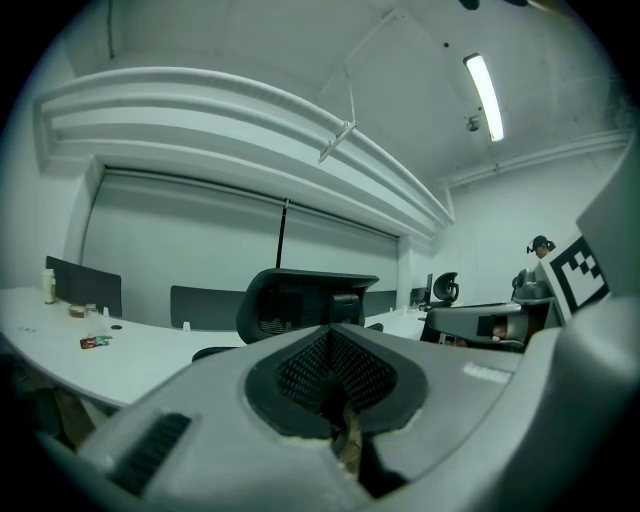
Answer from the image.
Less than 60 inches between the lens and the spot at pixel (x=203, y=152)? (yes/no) yes
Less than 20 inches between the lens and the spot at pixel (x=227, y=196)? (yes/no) no
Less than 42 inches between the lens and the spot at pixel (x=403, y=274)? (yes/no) no
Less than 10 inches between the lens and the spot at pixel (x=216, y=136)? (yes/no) no
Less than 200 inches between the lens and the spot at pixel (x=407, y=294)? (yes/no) yes
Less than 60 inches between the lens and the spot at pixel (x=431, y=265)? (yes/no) no
